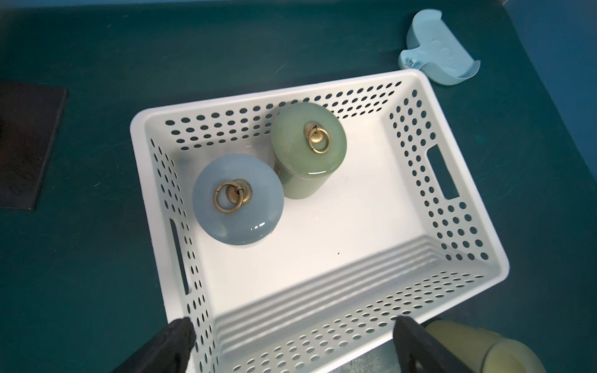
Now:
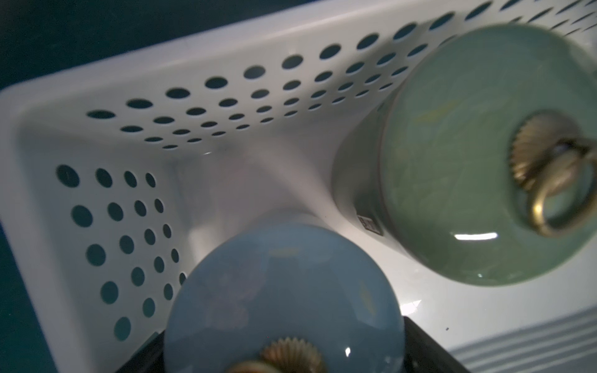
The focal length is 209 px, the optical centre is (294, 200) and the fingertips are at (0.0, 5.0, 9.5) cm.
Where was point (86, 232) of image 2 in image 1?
[156, 163]
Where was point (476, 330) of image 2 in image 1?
[353, 254]
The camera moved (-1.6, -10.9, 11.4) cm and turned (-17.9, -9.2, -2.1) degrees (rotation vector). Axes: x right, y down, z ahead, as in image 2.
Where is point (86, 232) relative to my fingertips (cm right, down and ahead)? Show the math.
In image 1: (156, 163)
Lens distortion: small
Corrected for the turn = (156, 163) rotated by (17.9, 9.2, 2.1) degrees = (191, 91)
Parallax in y = 91 - 232 = -141 px
Pixels from centre = 91 - 200 = -109 px
Depth = (focal length * move down - pixels from centre * move ahead) / parallax = (209 * (-10.9) - (-109) * 11.4) / (-141) = (-2278.1 - (-1242.6)) / (-141) = -1035.5 / (-141) = 7.3 cm
Right of the camera = (x - centre x) * depth / focal length = (86 - 294) * 7.3 / 209 = -7.3 cm
Down from the camera = (y - centre y) * depth / focal length = (232 - 200) * 7.3 / 209 = 1.1 cm
Offset = (right, down, depth) - fingertips = (-7.3, 1.1, 7.3) - (0.0, 5.0, 9.5) = (-7.3, -3.9, -2.2) cm
Would closing now pinch that exact spot? no
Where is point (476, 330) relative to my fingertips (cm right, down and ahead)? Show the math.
In image 1: (353, 254)
Lens distortion: small
Corrected for the turn = (353, 254) rotated by (17.9, 9.2, 2.1) degrees = (388, 191)
Parallax in y = 191 - 330 = -139 px
Pixels from centre = 191 - 200 = -9 px
Depth = (focal length * move down - pixels from centre * move ahead) / parallax = (209 * (-10.9) - (-9) * 11.4) / (-139) = (-2278.1 - (-102.6)) / (-139) = -2175.5 / (-139) = 15.7 cm
Right of the camera ~ 13.7 cm
Down from the camera ~ 9.1 cm
Offset = (right, down, depth) - fingertips = (13.7, 9.1, 15.7) - (0.0, 5.0, 9.5) = (13.7, 4.1, 6.2) cm
Would closing now pinch that exact spot? no
